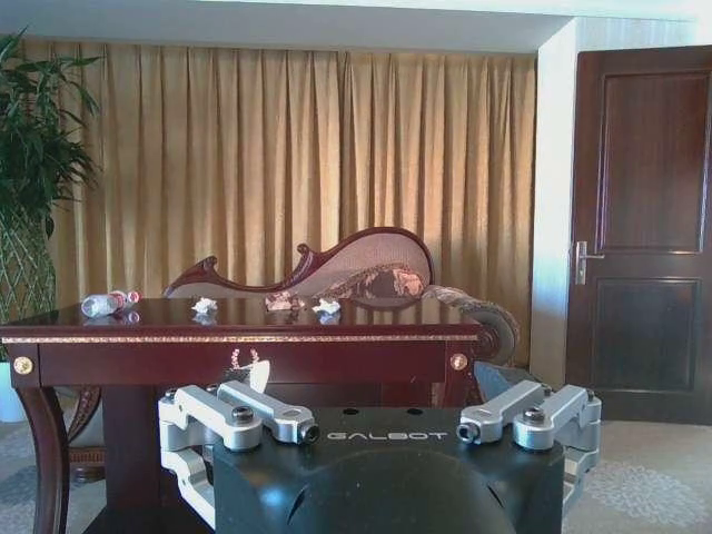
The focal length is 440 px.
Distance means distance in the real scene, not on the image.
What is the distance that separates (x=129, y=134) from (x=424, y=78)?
2.181m

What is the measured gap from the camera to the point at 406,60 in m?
3.221

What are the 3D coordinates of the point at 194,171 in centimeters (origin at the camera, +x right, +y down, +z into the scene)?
(-113.4, -70.8, 314.5)

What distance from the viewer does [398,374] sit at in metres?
1.115

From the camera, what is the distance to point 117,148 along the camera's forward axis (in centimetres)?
308.9

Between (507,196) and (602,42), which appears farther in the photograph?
(507,196)

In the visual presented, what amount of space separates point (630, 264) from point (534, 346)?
83.3 cm

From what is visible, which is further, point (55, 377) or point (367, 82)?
point (367, 82)

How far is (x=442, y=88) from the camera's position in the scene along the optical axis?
3.255 metres

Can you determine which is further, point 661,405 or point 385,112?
point 385,112

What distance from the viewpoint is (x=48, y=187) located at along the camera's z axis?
92.18 inches

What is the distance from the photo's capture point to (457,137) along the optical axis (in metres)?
3.277

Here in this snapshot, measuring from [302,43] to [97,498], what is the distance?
2.862 m

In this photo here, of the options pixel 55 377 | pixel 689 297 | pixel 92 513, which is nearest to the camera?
pixel 55 377

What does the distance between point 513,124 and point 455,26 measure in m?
0.983

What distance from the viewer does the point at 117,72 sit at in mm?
3050

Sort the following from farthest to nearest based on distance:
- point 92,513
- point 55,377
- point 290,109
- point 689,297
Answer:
point 290,109 → point 689,297 → point 92,513 → point 55,377

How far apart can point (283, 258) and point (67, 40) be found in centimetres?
210.8

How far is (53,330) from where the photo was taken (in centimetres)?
106.2

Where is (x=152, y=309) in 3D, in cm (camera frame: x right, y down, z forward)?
(-57.6, 11.7, 126.3)

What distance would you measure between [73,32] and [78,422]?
2535 mm

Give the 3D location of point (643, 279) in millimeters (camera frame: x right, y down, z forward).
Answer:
(1599, 56, 2362)

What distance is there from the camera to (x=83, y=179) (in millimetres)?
2774
